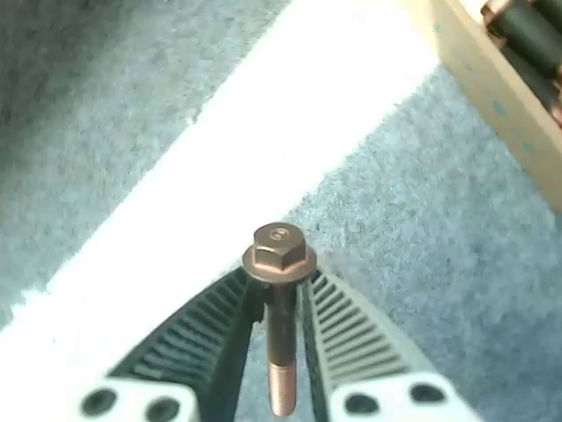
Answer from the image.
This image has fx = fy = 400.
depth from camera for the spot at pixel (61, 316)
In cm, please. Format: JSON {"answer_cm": 27.1}
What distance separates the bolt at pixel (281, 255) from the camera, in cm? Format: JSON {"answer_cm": 11.4}
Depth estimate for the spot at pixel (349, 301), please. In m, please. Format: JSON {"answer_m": 0.106}
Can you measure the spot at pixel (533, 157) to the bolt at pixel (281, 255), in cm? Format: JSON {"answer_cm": 14.5}
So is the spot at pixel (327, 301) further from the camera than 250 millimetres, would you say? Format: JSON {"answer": false}
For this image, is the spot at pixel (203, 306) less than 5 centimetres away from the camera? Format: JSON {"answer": false}
